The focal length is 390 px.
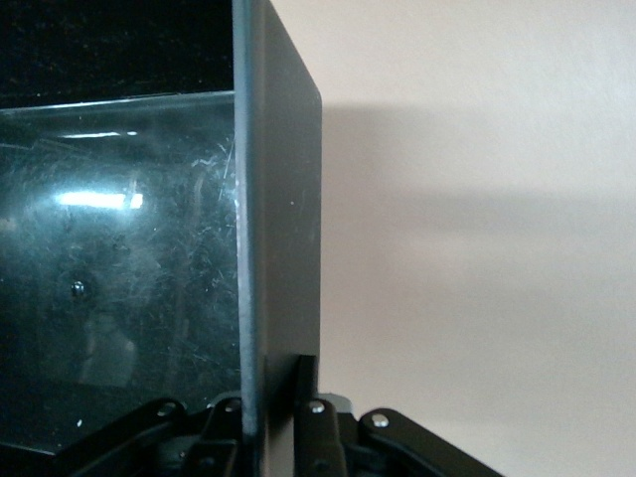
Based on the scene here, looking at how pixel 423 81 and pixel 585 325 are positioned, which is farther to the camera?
pixel 585 325

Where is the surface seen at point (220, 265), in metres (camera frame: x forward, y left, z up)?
(0.228, 0.059, -0.015)

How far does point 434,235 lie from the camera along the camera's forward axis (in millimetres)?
306

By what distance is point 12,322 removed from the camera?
0.26 meters

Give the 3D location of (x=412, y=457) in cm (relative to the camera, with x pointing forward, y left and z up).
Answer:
(9.5, -2.3, -5.4)

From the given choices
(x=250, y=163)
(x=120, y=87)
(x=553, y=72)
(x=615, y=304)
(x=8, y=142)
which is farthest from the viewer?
(x=615, y=304)

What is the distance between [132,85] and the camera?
0.21m

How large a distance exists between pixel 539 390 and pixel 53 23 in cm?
41.4

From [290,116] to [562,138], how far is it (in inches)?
9.69

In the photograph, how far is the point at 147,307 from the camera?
239 millimetres

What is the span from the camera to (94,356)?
25.1 cm

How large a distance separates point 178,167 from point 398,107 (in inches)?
6.39

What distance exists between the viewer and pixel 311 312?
0.566 ft

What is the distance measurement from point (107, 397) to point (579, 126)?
0.38 m

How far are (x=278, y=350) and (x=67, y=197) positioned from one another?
0.20m

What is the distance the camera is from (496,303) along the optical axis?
1.045ft

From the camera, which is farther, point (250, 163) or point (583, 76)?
point (583, 76)

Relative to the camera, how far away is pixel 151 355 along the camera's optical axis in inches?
9.50

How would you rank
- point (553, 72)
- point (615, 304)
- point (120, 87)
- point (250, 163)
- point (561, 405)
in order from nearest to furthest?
point (250, 163) → point (120, 87) → point (553, 72) → point (615, 304) → point (561, 405)

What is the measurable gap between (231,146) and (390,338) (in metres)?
0.21

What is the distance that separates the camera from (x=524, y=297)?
12.46 inches

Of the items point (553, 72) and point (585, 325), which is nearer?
point (553, 72)

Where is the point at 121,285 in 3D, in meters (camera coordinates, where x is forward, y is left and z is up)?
(0.242, 0.126, -0.029)
